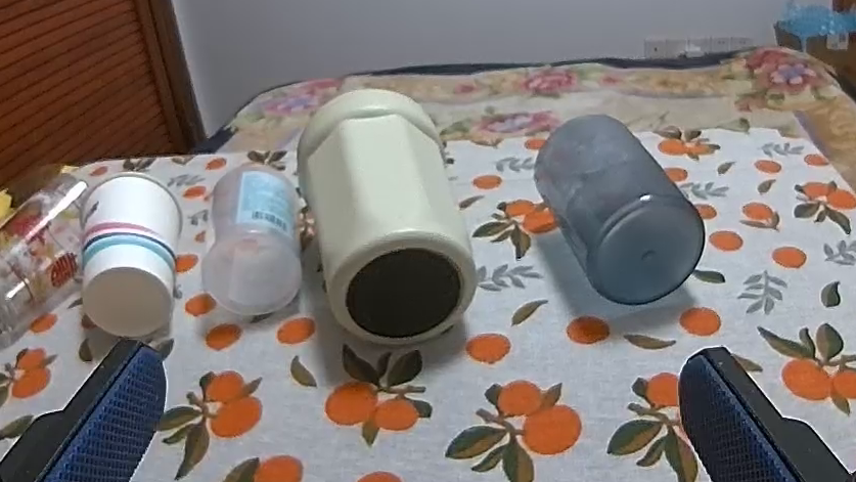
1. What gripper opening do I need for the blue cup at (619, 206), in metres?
0.060 m.
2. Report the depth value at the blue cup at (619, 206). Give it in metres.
0.282 m.
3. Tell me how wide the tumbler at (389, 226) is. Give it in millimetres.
68 mm.
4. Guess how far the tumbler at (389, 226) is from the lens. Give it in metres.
0.266 m.
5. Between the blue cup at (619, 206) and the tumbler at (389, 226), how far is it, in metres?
0.107 m.
